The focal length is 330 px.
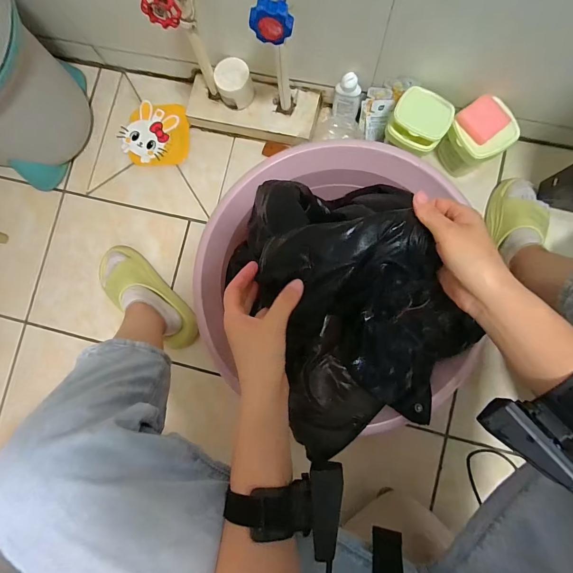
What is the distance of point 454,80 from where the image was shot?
586mm

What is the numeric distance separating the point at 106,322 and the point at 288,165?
1.661ft

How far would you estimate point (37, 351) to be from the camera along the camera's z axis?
725mm

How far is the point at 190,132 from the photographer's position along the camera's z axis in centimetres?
74.4

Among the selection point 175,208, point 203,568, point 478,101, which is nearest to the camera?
point 203,568

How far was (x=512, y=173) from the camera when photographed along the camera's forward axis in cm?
68.5

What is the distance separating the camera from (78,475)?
229 millimetres

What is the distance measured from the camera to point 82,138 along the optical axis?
2.448 feet

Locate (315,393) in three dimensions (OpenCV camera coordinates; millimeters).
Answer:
(40, 149, 458)

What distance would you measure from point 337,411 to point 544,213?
52.3 centimetres

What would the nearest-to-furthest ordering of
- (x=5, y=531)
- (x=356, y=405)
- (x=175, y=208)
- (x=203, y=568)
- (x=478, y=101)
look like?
1. (x=5, y=531)
2. (x=203, y=568)
3. (x=356, y=405)
4. (x=478, y=101)
5. (x=175, y=208)

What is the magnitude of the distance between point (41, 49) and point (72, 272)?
0.42 metres

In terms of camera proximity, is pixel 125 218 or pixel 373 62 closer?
pixel 373 62

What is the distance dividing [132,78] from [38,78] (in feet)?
0.71

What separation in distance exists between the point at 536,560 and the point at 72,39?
1.14 metres

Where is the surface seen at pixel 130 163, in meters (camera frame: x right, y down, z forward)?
(-0.356, -0.279, 0.752)

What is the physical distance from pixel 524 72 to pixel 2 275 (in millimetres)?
1110

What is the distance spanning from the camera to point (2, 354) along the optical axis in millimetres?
725

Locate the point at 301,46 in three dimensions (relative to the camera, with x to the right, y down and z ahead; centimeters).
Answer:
(2.7, -42.0, 57.7)

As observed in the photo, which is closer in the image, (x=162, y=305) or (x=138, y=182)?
(x=162, y=305)

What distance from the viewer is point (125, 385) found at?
34.0 cm

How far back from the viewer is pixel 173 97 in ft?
2.50

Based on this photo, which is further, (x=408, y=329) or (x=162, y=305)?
(x=162, y=305)
